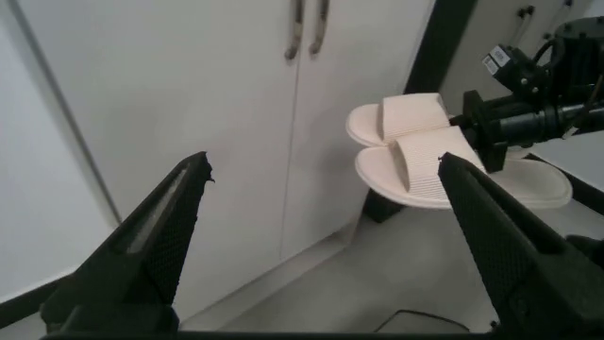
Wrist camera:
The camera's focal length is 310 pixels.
Relative to the camera, pixel <423, 19> is deeper than pixel <232, 93> by 16.5 centimetres.
Relative to the camera, pixel <378, 247> is deeper than pixel <140, 185> by 61.1 centimetres.
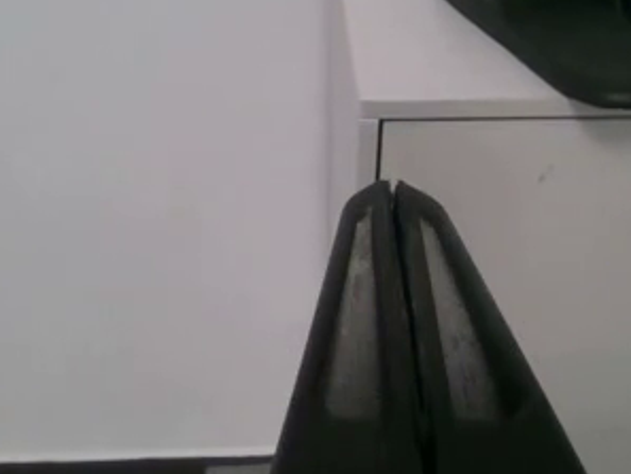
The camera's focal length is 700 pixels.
Relative to the camera, pixel <236, 339> is deeper than pixel <100, 211> by 10.6 centimetres.
Relative to the camera, pixel <281, 385> is deeper than pixel <627, 309> by 42.0 centimetres.
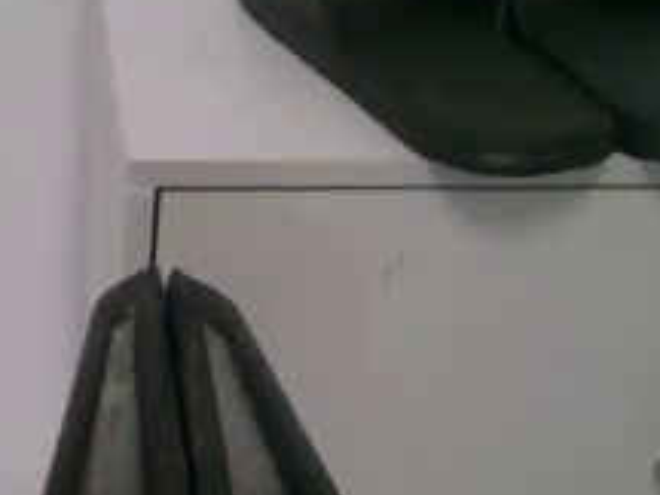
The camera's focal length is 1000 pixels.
Relative to the camera, pixel <334, 35> is deeper than pixel <120, 120> by 4.9 centimetres.
